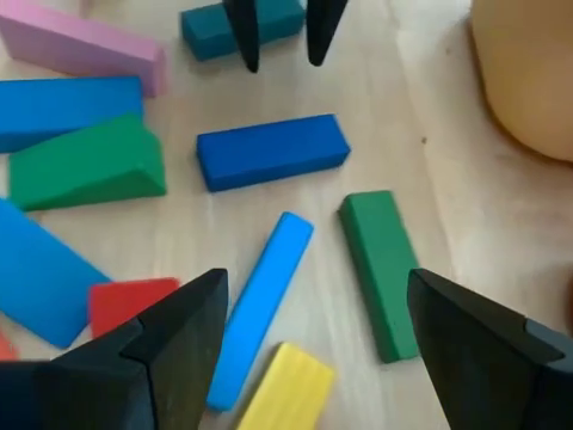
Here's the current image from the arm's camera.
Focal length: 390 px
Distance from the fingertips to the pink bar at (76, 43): 15.4 centimeters.
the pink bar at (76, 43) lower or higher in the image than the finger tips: Higher.
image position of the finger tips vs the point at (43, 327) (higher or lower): Higher.
